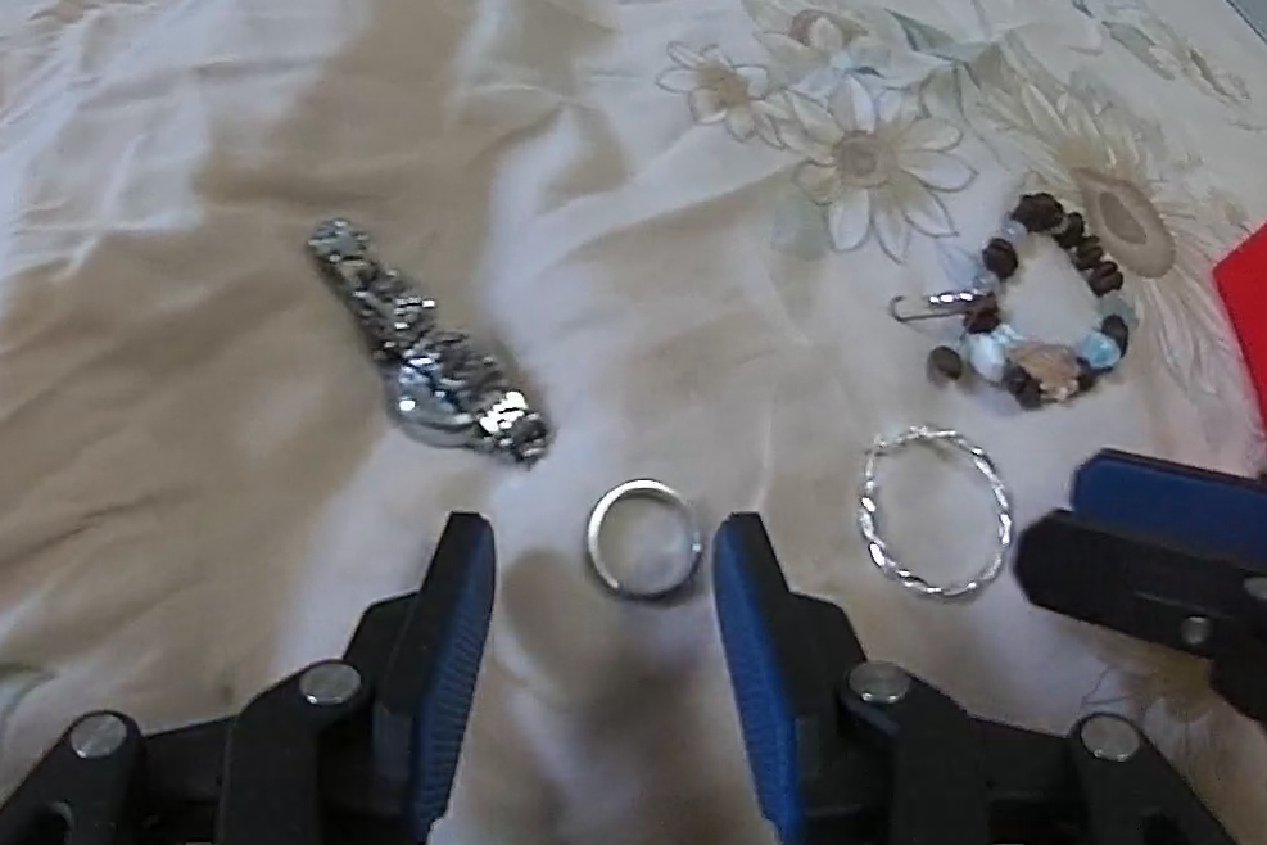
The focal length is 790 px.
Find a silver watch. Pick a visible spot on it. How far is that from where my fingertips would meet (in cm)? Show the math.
Where the fingertips would meet: at (605, 533), depth ≈ 13.1 cm
Silver watch: at (433, 355), depth ≈ 14.6 cm
Forward = object depth - fingertip depth = 14.6 - 13.1 = 1.5 cm
Right of the fingertips ≈ -3.2 cm
Down from the fingertips ≈ -3.0 cm
Straight-line distance = √(forward² + right² + down²) = √(1.5² + (-3.2)² + (-3.0)²) = 4.6 cm
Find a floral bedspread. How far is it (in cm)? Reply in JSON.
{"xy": [231, 80], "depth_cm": 13.8}
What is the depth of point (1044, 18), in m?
0.323
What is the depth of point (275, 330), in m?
0.134
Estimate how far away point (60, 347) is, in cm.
10.4
